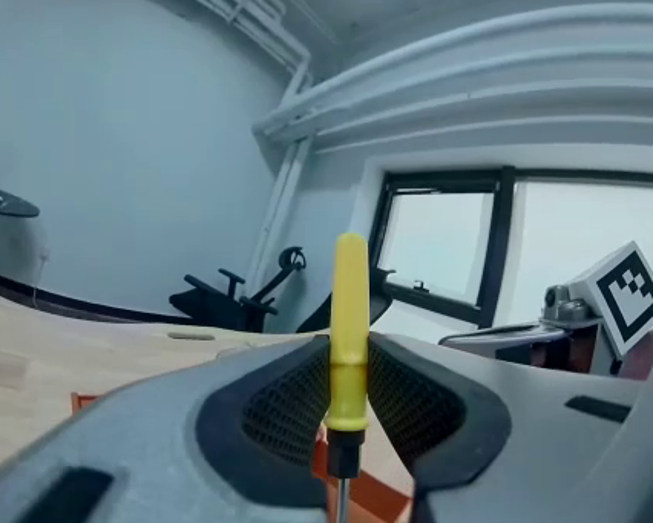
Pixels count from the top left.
[request] What's the z-distance of pixel (405, 174) from the camera?
[reply] 1.64 meters
[request] What's the z-distance of pixel (207, 321) from the camera?
[reply] 1.39 meters
[request] What's the z-distance of pixel (173, 266) from the camera?
[reply] 1.81 meters
[request] What's the z-distance of pixel (305, 249) from the camera?
[reply] 1.87 meters
